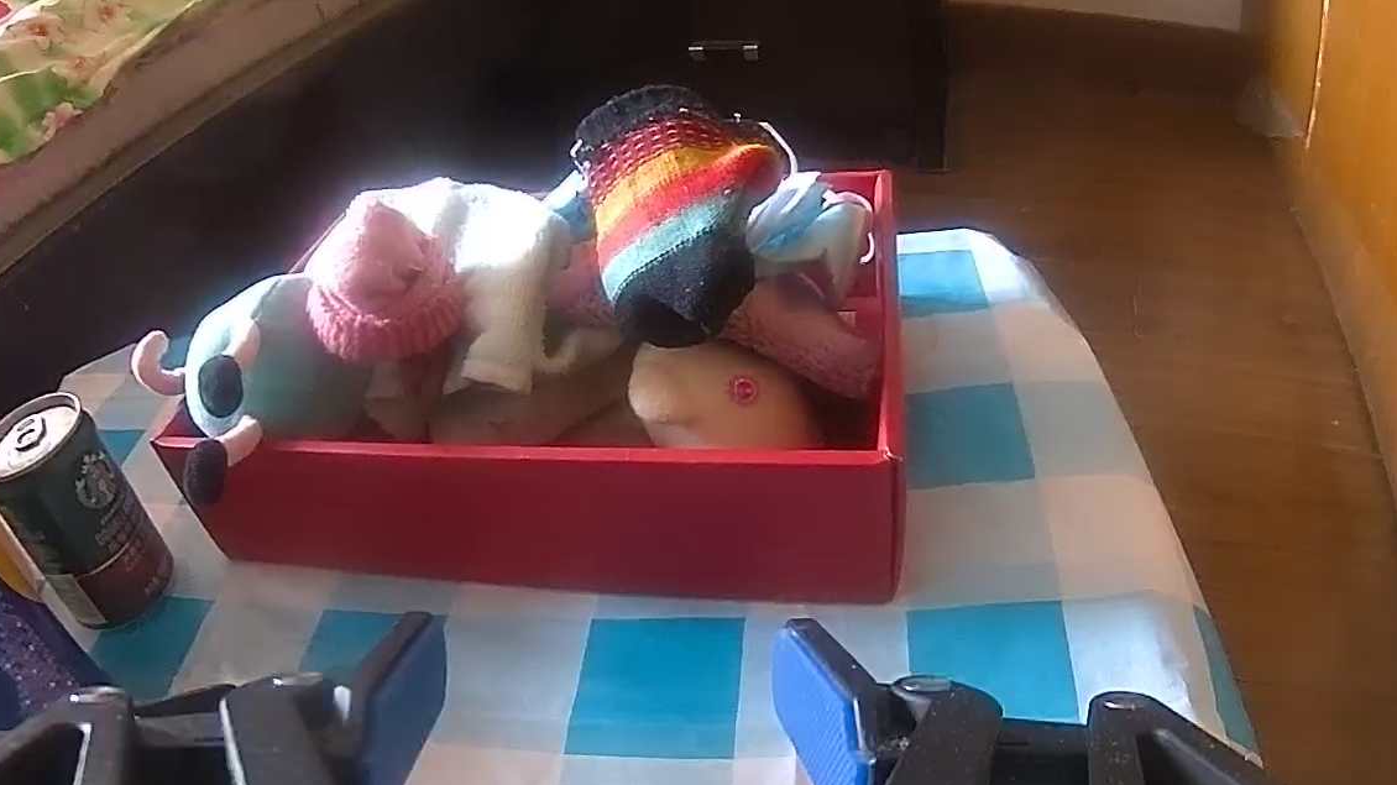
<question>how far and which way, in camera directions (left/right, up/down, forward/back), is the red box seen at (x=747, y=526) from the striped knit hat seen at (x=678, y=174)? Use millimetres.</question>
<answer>22 mm right, then 108 mm down, then 10 mm forward</answer>
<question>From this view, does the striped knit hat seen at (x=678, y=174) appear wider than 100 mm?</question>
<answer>no</answer>
